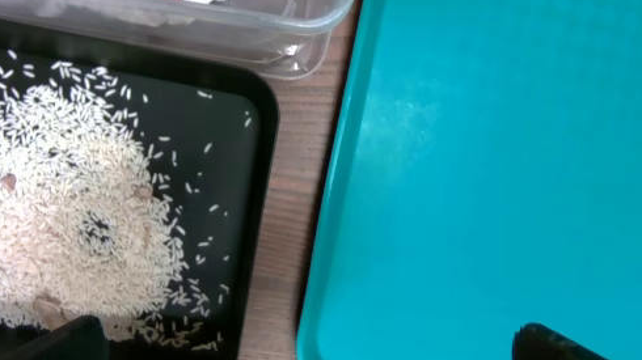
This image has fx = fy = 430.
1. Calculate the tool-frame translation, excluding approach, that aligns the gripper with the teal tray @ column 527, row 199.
15.1 cm to the right, 6.4 cm down
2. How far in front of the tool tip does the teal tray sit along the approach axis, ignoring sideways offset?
19.3 cm
